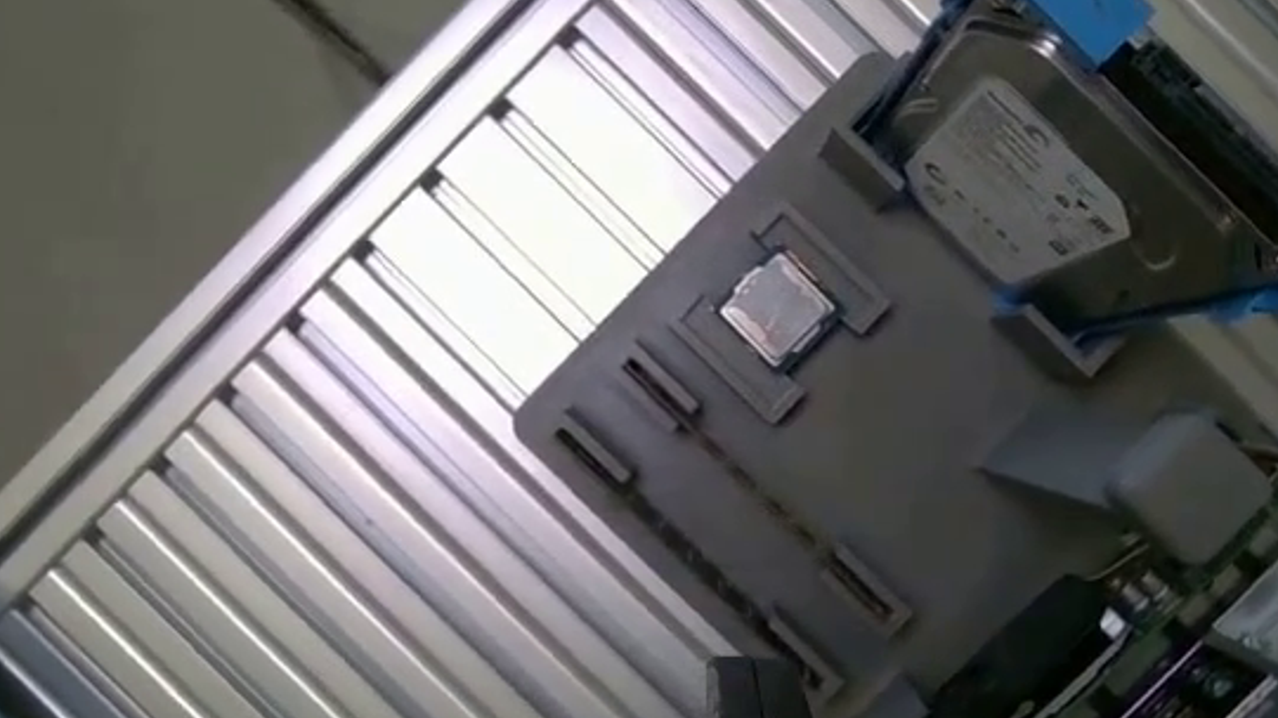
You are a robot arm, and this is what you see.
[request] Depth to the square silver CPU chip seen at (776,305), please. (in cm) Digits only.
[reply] 35.0
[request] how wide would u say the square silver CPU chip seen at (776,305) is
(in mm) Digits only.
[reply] 34
